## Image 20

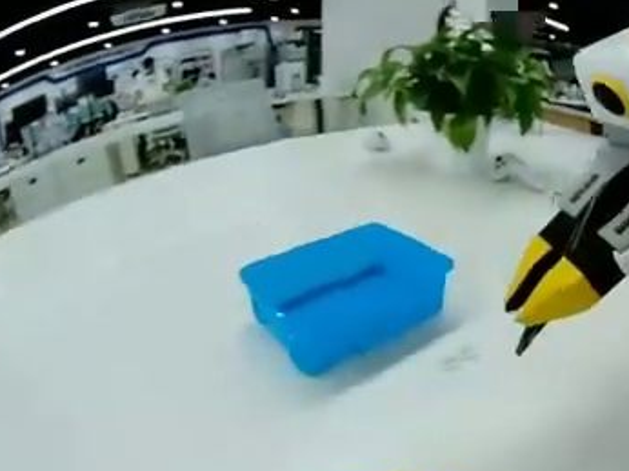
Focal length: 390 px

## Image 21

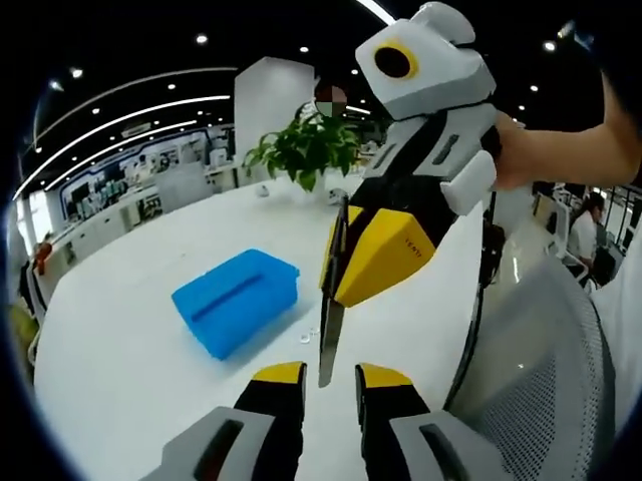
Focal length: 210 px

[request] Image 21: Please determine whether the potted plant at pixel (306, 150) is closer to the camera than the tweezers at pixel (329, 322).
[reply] Nope.
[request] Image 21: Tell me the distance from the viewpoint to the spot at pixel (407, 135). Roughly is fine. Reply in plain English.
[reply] Around 109 mm.
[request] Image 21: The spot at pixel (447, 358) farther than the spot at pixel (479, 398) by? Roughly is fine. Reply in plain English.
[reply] Just about 64 mm.
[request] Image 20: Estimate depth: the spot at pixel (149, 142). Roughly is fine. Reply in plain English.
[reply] The camera is 4308 mm from the spot at pixel (149, 142).
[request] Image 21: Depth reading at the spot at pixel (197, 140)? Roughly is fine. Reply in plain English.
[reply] Around 3597 mm.
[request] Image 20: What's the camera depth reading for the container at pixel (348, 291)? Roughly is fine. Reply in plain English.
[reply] The camera is 392 mm from the container at pixel (348, 291).
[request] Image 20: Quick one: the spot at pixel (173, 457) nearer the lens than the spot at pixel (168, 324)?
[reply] Yep.
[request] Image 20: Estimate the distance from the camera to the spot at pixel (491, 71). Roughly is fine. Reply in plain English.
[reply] Roughly 598 mm from the viewpoint.
